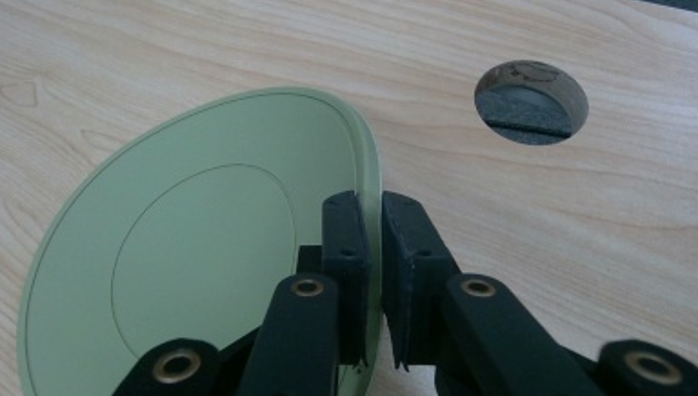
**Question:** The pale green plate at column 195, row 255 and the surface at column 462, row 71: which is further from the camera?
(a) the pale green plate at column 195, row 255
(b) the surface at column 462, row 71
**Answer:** (b) the surface at column 462, row 71

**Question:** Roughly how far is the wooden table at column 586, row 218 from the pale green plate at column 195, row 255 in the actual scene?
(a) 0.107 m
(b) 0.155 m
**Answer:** (b) 0.155 m

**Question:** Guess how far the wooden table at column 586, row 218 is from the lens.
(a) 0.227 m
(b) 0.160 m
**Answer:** (b) 0.160 m

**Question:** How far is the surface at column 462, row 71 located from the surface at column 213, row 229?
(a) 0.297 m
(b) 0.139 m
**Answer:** (b) 0.139 m

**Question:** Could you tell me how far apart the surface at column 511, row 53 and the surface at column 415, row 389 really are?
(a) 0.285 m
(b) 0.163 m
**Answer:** (b) 0.163 m

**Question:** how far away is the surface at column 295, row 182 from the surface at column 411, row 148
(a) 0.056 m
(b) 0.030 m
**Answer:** (a) 0.056 m

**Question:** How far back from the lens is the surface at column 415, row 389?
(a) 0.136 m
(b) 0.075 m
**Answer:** (a) 0.136 m

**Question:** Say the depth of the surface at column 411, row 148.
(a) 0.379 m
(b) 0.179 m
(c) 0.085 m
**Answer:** (b) 0.179 m

